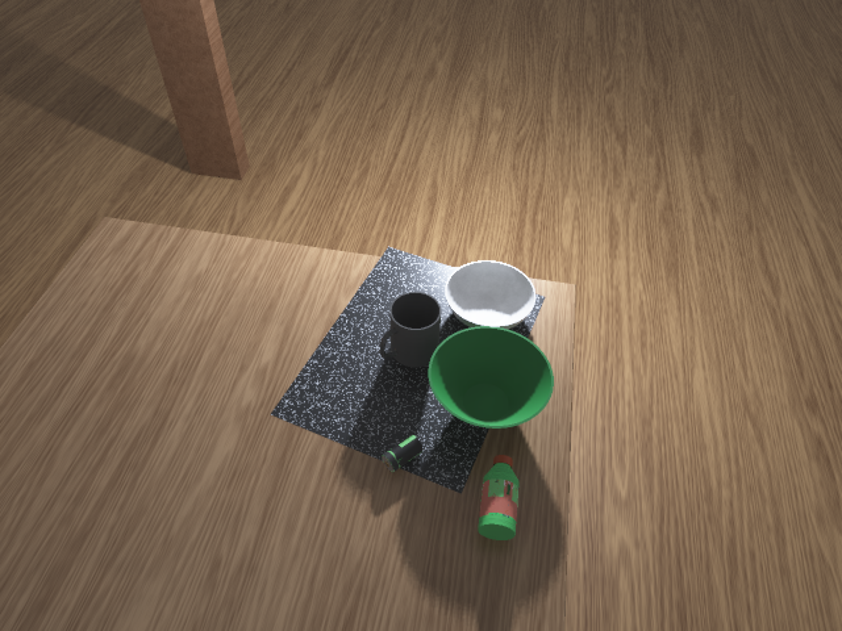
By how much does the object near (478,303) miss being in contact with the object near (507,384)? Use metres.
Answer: 0.041 m.
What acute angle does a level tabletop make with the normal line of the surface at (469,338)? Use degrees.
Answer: 35 degrees.
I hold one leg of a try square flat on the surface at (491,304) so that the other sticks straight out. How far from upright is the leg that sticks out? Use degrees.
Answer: 1 degree.
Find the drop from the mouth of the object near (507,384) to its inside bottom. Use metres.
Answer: 0.084 m.
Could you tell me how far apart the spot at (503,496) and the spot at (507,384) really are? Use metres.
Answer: 0.234 m.
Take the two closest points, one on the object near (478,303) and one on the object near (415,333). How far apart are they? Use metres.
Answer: 0.039 m.
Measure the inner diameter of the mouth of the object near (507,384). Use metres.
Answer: 0.199 m.
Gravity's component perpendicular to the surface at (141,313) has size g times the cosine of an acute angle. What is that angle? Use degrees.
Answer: 0 degrees.
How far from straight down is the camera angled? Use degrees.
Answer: 41 degrees.
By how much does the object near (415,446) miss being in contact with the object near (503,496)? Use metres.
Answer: 0.109 m.
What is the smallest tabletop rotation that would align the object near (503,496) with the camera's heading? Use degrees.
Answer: 8 degrees.
